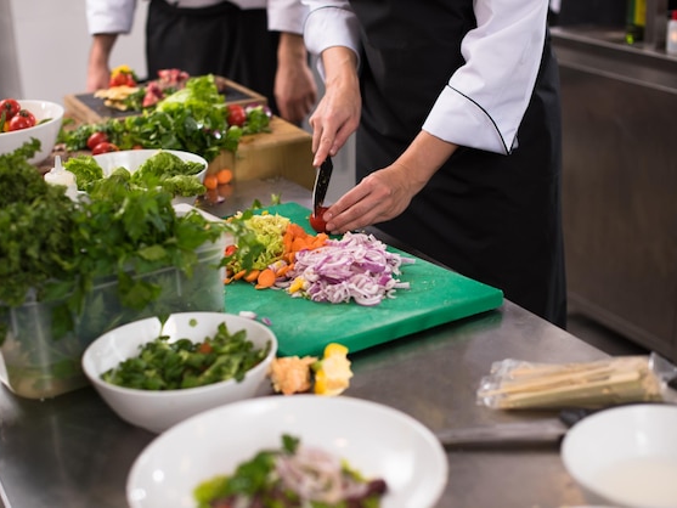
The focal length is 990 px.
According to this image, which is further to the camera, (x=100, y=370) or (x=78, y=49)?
(x=78, y=49)

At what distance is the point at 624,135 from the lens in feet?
9.97

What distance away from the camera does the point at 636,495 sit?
1.02m

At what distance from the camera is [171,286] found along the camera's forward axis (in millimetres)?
1359

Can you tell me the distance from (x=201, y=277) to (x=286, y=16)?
6.36ft

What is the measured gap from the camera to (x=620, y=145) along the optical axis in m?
3.06

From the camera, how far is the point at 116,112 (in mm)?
2609

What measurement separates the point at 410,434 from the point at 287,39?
7.66ft

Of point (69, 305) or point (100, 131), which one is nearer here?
point (69, 305)

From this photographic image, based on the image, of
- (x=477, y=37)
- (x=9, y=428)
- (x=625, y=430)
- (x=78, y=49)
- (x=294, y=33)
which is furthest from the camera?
(x=78, y=49)

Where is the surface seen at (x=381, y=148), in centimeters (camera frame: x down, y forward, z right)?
(-25, 230, 10)

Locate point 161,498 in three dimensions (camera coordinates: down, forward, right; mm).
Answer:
(244, 982, -177)

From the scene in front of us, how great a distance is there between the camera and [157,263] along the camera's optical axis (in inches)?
49.9

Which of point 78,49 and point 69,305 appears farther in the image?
point 78,49

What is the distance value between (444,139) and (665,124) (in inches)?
49.4

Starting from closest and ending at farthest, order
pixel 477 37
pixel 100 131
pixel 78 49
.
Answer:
pixel 477 37, pixel 100 131, pixel 78 49

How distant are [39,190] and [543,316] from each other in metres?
1.28

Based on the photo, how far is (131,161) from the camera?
2.03 meters

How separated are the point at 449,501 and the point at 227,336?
0.37m

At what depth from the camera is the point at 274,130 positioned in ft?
8.08

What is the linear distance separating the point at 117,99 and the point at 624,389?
5.97ft

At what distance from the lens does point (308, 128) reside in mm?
5190

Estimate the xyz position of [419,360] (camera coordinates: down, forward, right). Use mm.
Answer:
(152, 1415, 117)
